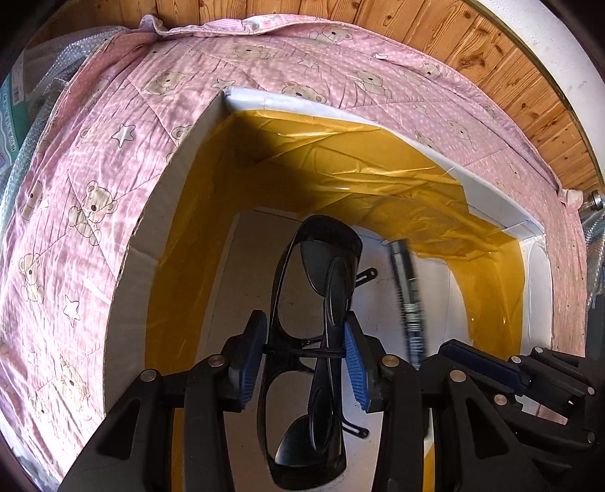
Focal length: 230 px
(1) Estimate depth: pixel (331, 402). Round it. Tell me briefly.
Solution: Depth: 9 cm.
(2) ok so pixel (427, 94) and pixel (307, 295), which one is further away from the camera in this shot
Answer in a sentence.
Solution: Pixel (427, 94) is farther.
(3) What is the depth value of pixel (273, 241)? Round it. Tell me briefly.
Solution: Estimated at 18 cm.
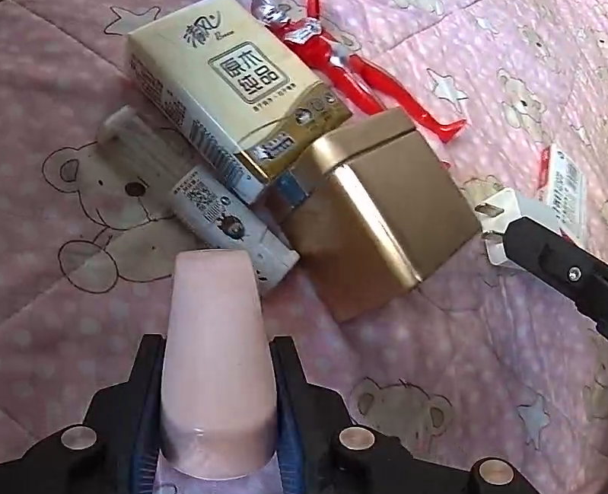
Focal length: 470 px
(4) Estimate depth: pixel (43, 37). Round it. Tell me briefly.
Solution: Depth: 15 cm.
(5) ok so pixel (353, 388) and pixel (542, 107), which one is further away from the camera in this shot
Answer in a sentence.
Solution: Pixel (542, 107) is farther.
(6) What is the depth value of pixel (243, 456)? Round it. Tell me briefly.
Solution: Estimated at 9 cm.
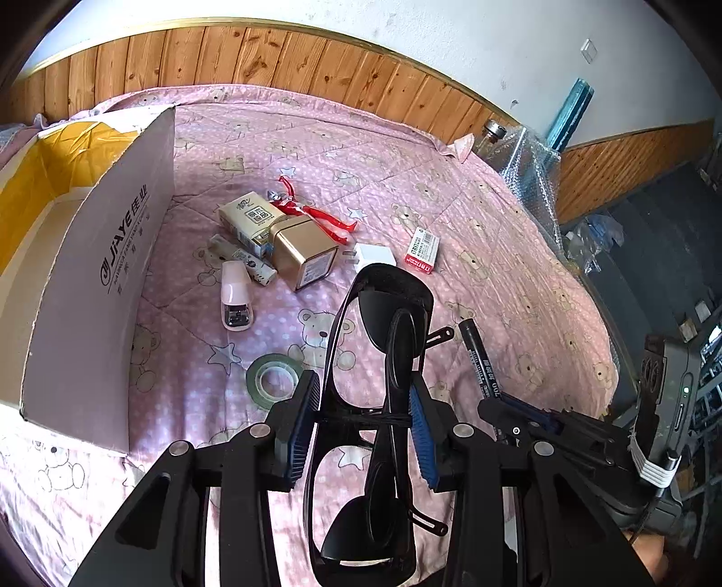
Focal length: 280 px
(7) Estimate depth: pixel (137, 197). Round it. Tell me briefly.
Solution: Depth: 16 cm.
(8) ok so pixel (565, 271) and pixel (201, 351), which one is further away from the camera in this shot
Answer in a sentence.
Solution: Pixel (565, 271) is farther.
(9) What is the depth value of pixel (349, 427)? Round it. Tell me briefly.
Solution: Estimated at 11 cm.
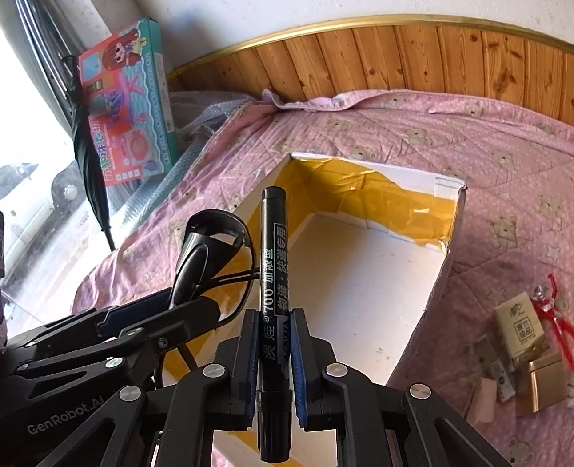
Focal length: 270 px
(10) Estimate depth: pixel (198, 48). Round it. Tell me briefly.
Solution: Depth: 68 cm.
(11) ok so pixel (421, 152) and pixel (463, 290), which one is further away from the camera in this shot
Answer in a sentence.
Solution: Pixel (421, 152) is farther.
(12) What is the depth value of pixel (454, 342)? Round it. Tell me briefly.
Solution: Estimated at 24 cm.
